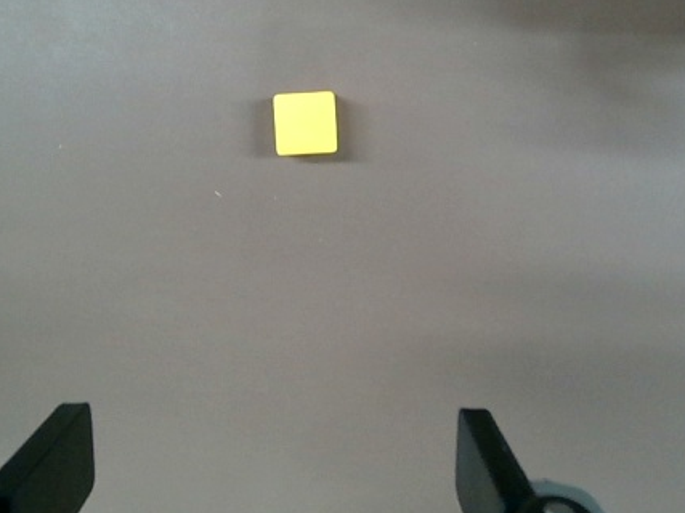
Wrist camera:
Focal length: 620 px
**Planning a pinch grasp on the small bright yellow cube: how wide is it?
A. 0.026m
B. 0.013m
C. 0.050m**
C.

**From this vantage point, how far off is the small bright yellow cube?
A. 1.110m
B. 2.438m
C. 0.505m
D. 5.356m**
C.

